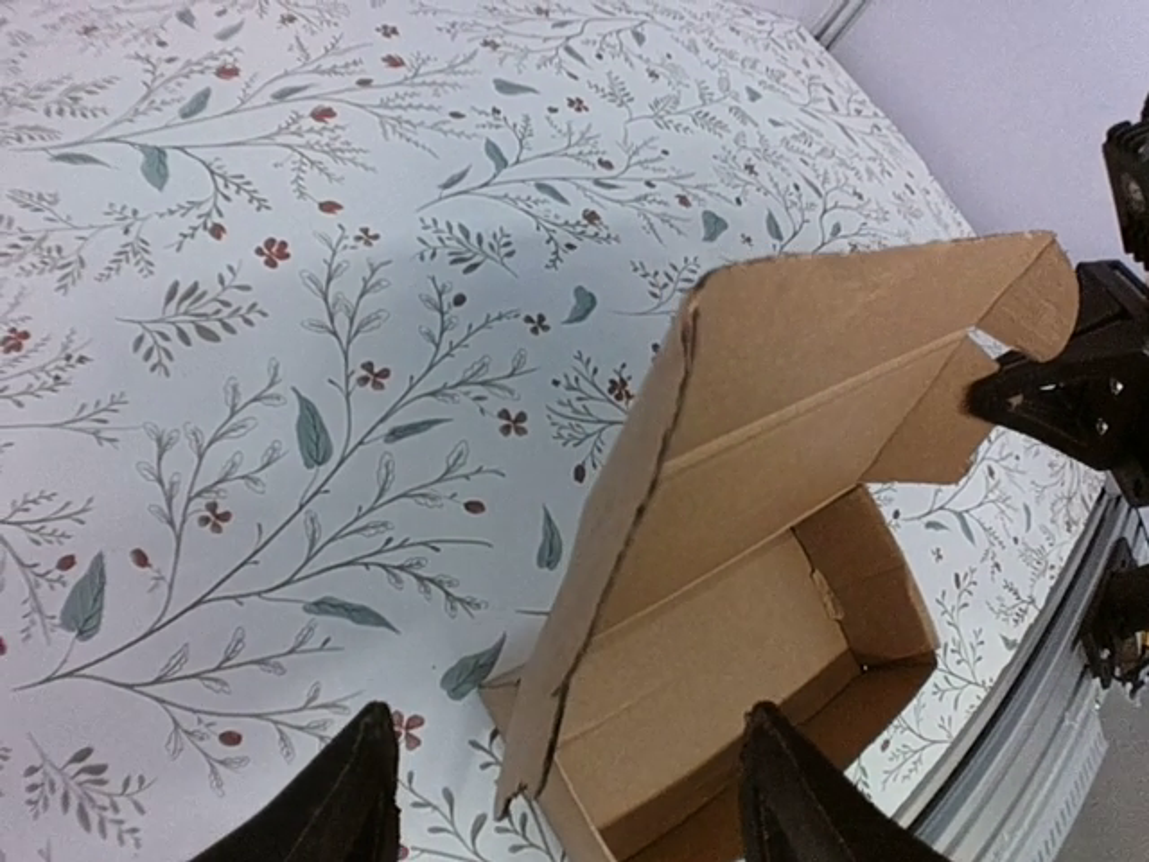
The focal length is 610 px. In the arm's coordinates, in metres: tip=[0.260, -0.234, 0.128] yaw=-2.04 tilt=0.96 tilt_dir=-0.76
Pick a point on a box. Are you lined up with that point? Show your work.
Box: pixel (724, 440)
Going straight down, the gripper lands at: (436, 718)
Gap right in the image ≈ 0.032 m
Gap up in the image ≈ 0.058 m
Image right, in the arm's axes = (cos(yaw), sin(yaw)) = (cos(-2.04), sin(-2.04)) = (-0.452, -0.892)
Image up, in the arm's axes = (-sin(yaw), cos(yaw)) = (0.892, -0.452)
Move = gap right * image right + gap up * image up = 0.032 * (-0.452, -0.892) + 0.058 * (0.892, -0.452) = (0.037, -0.055) m
New position = tip + move = (0.260, -0.234) + (0.037, -0.055) = (0.297, -0.289) m
Length of the move = sqrt(0.037^2 + (-0.055)^2) = 0.066 m
Lined up (within 0.02 m)? 0.066 >= 0.02, so no
